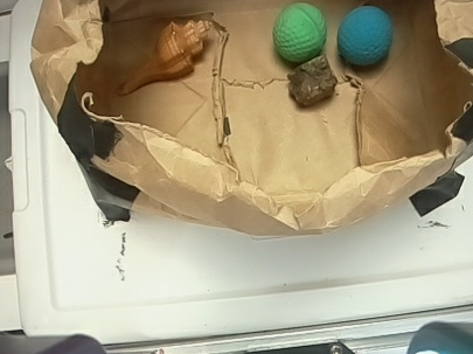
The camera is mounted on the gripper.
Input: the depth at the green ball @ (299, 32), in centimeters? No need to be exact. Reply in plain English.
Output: The estimated depth of the green ball @ (299, 32) from the camera is 28 centimeters.
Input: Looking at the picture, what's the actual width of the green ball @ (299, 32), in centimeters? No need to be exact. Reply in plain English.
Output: The width across the green ball @ (299, 32) works out to 4 centimeters.
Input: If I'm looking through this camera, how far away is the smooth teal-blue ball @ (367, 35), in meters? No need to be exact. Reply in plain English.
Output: The camera is separated from the smooth teal-blue ball @ (367, 35) by 0.28 meters.
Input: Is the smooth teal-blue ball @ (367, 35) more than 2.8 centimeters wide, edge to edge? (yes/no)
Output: yes
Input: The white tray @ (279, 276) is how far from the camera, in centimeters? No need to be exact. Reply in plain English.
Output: The range from the camera to the white tray @ (279, 276) is 30 centimeters.
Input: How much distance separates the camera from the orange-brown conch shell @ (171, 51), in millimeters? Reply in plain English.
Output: In camera coordinates, the orange-brown conch shell @ (171, 51) has a depth of 280 millimeters.
